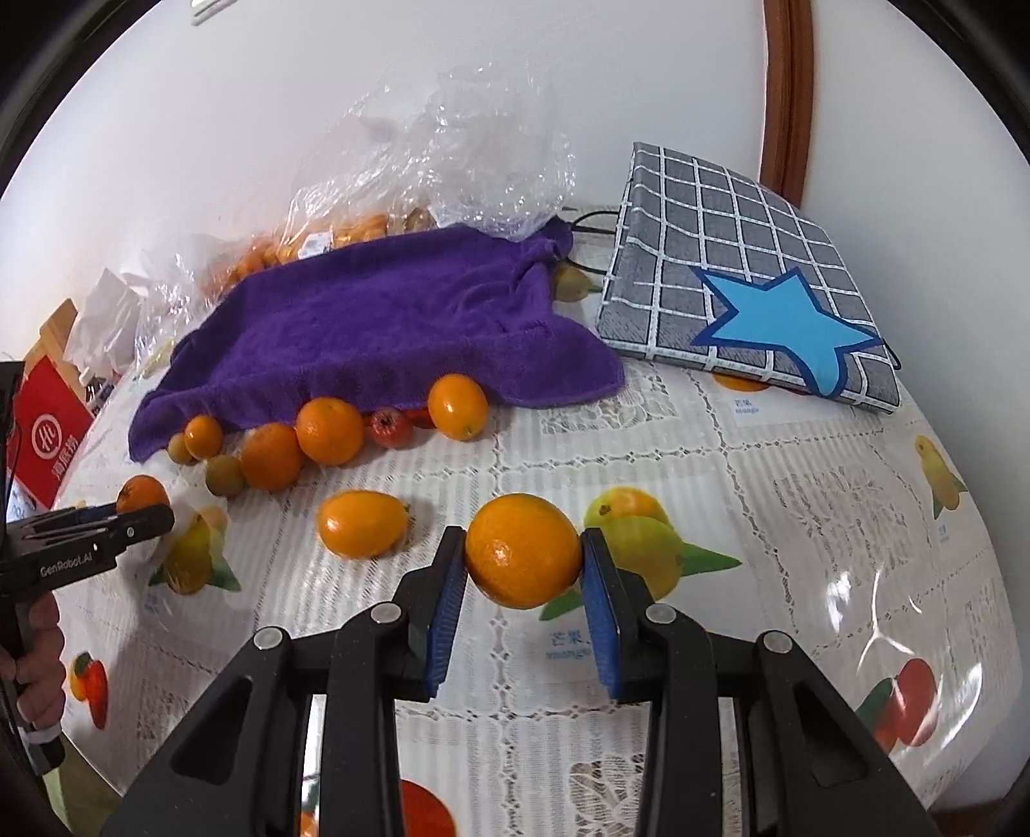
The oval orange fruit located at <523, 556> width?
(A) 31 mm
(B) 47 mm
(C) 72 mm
A
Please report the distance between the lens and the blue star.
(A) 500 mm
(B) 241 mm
B
